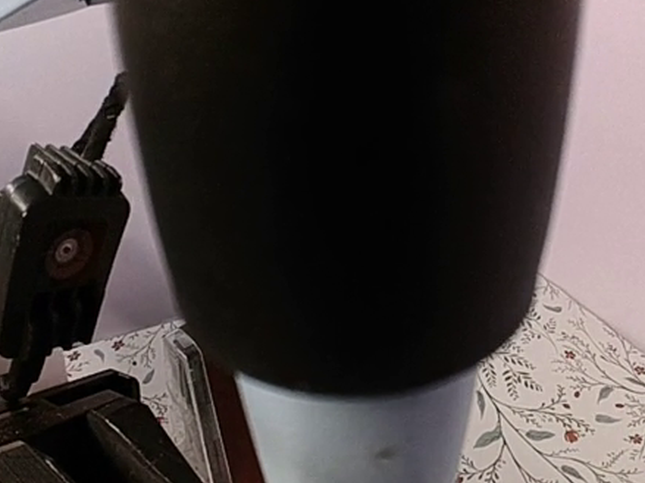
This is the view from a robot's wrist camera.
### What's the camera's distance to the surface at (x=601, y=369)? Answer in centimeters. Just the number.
51.6

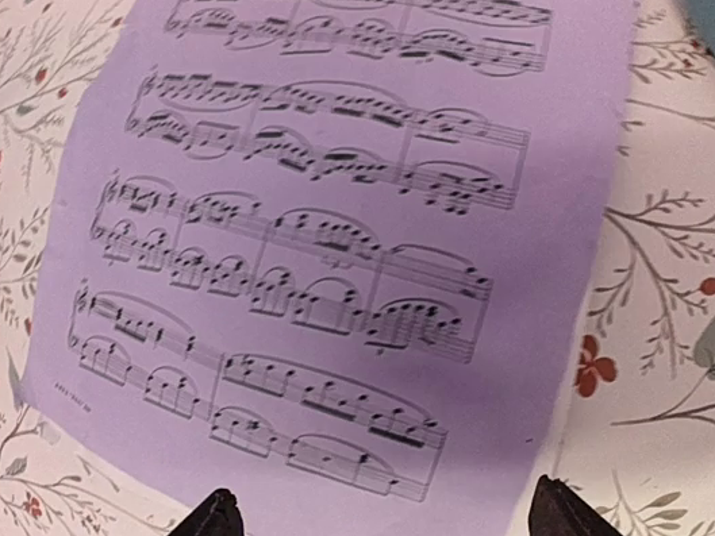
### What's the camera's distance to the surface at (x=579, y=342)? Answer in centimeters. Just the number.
12.1

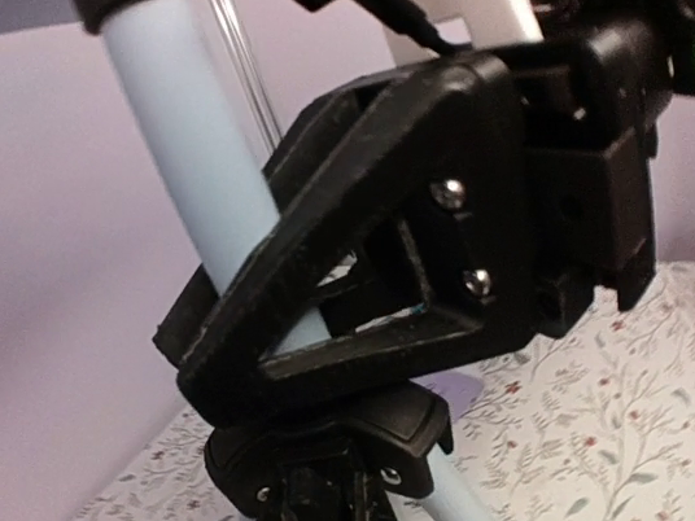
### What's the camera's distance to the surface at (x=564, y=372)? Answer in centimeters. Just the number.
44.9

